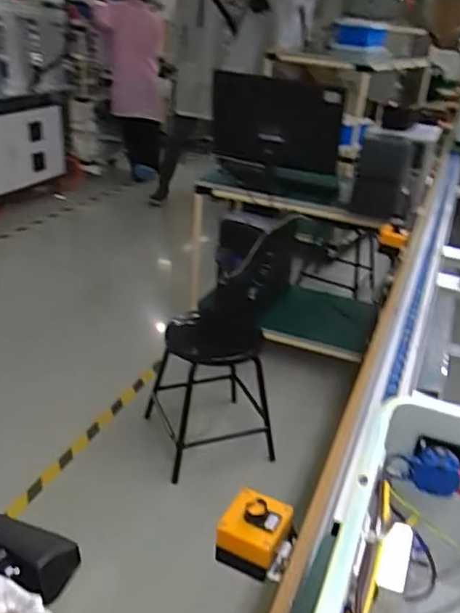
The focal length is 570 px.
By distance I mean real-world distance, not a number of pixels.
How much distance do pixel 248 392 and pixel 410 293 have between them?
3.107 ft

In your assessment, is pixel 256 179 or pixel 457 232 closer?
pixel 256 179

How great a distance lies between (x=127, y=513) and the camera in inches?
71.38

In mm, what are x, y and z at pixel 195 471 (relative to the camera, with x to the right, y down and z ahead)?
(-117, 560, 1884)

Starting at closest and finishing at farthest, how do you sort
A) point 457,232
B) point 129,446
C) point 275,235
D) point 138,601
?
point 138,601 → point 129,446 → point 275,235 → point 457,232

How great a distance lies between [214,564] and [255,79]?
1.764m

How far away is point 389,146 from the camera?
1.927m

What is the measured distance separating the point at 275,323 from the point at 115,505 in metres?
1.041

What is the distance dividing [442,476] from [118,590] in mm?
1520

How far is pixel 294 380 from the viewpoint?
7.179 ft

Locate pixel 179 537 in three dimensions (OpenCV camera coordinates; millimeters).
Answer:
(-164, 747, 1778)

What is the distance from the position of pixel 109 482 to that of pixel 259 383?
24.90 inches

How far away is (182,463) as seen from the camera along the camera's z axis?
1.882 m

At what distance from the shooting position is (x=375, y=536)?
1.303 feet

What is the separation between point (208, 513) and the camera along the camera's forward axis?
1.796 m

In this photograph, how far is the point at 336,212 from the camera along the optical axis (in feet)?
6.979

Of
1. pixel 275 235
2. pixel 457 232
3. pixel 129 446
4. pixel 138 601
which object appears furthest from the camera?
pixel 457 232

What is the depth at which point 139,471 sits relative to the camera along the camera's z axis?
6.171 ft

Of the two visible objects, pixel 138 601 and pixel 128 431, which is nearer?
pixel 138 601

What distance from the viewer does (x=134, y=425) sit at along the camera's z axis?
204.4cm

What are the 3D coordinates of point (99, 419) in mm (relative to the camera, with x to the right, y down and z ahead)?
(-483, 425, 2095)

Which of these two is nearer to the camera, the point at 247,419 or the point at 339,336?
the point at 247,419

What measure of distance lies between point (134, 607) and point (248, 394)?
0.818 m
